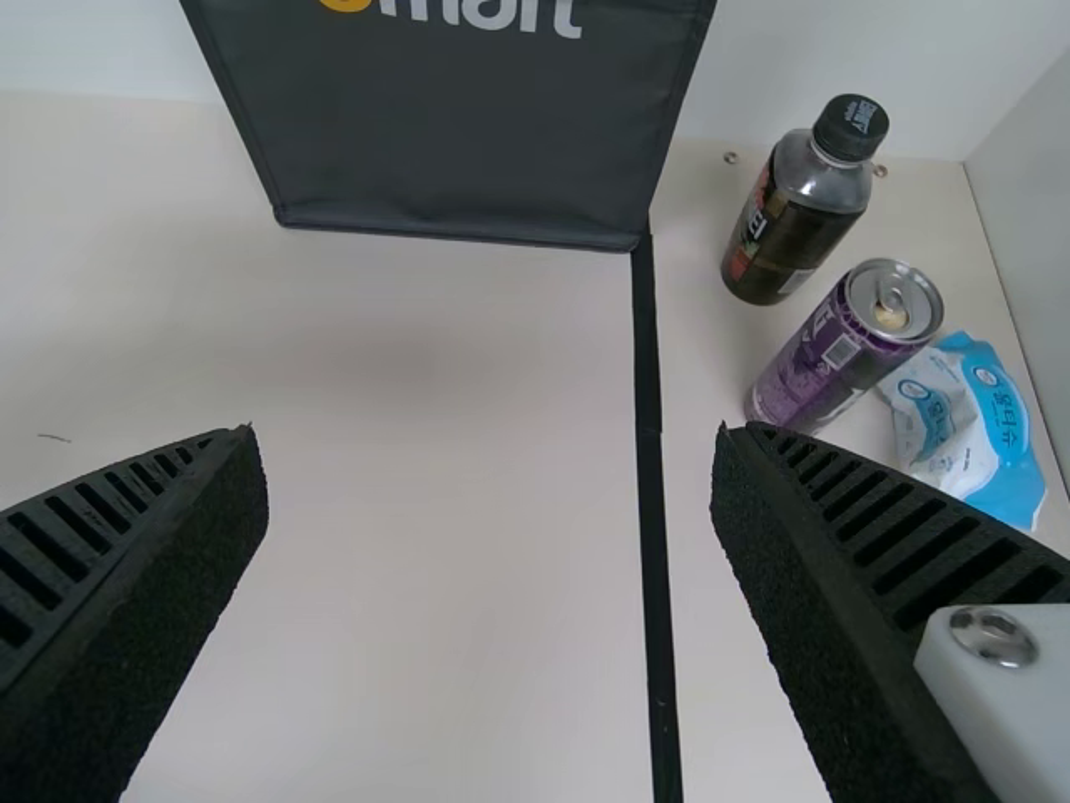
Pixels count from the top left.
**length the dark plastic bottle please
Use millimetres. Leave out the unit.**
166

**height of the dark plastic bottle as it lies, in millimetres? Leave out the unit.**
165

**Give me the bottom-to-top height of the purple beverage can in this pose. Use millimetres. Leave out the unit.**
152

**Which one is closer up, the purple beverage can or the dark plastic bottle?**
purple beverage can

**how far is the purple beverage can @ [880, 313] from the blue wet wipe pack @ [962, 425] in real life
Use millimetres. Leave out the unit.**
129

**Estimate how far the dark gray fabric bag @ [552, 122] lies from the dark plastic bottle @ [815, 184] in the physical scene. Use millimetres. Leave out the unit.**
176

